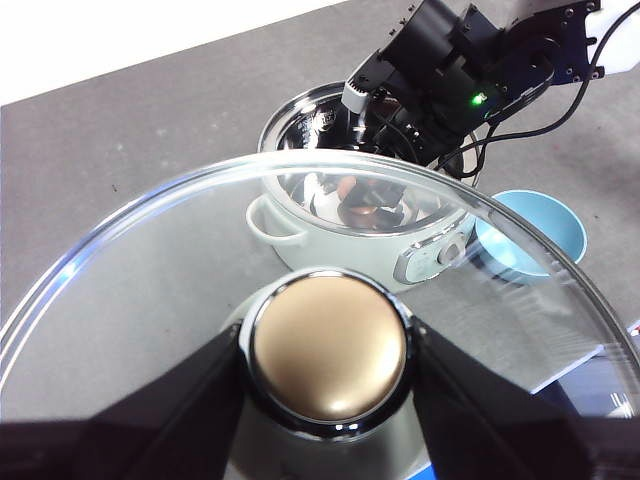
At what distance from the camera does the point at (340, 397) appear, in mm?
About 98 millimetres
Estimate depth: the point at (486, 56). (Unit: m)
About 0.351 metres
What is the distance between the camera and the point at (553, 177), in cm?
About 63.5 centimetres
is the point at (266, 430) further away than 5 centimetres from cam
Yep
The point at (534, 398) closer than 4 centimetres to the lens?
Nope
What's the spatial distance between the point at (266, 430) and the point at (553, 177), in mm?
About 633 millimetres
